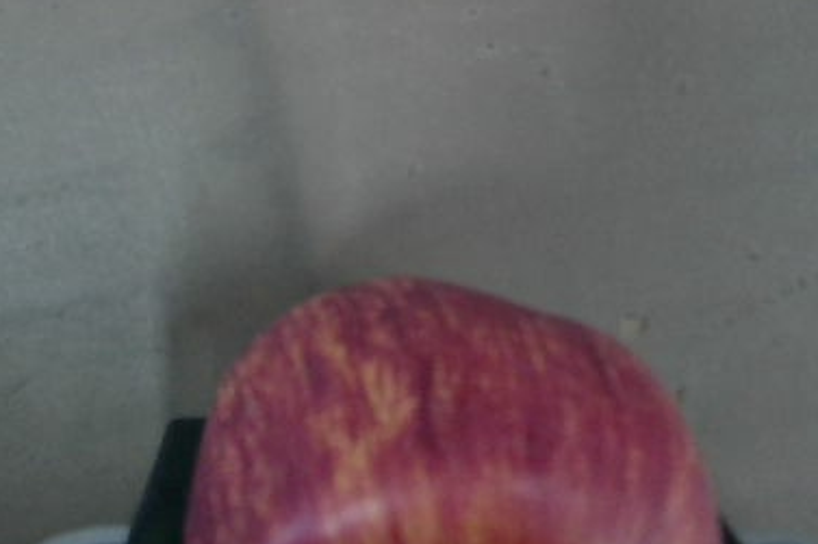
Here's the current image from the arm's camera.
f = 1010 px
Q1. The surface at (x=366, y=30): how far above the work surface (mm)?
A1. 0 millimetres

